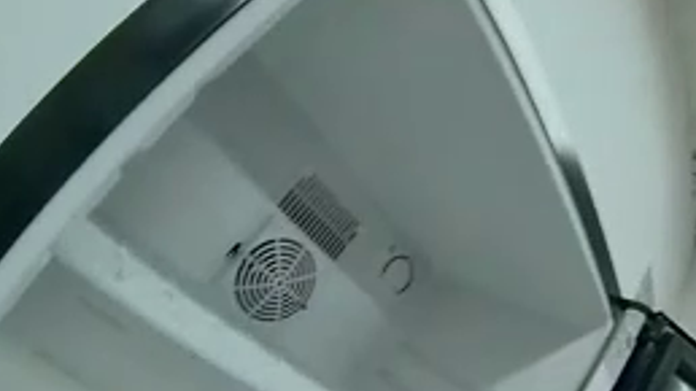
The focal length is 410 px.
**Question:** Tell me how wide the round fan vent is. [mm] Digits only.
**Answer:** 76

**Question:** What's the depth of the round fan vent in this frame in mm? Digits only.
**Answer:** 359

